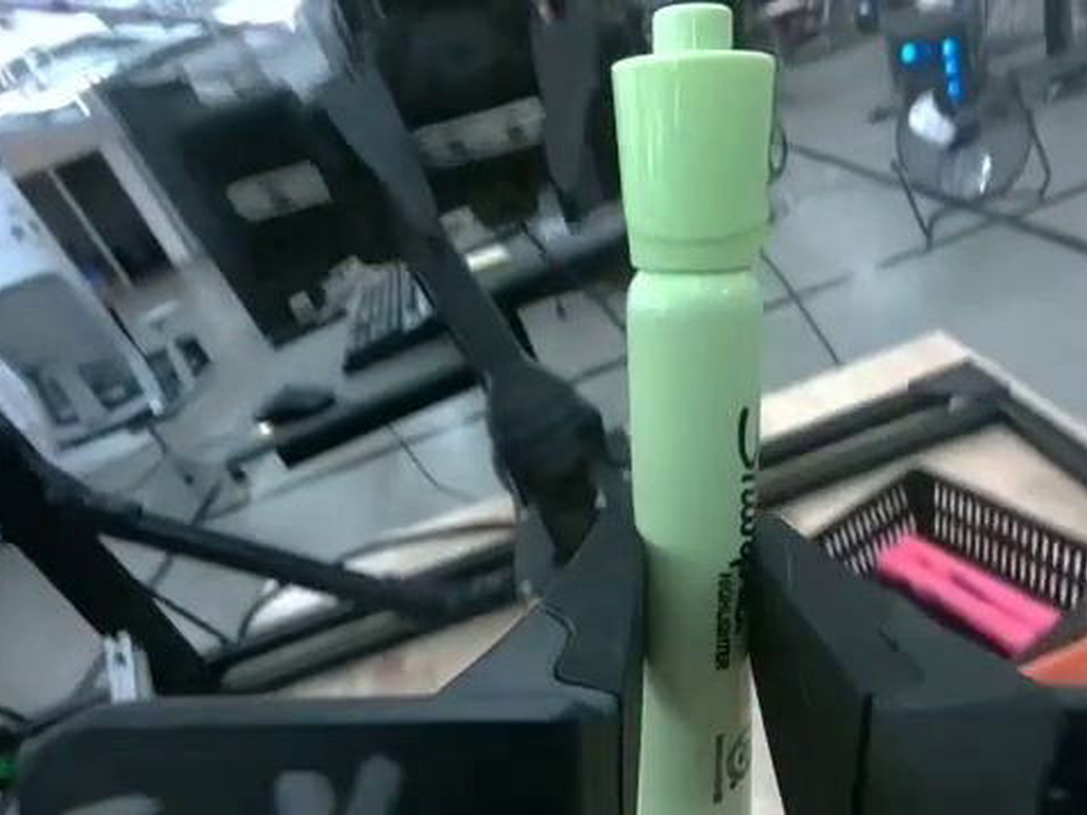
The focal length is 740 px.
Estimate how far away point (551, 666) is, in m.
0.063
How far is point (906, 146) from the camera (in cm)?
329.8
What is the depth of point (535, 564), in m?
0.611
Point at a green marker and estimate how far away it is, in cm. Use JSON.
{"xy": [696, 89], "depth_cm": 7.5}
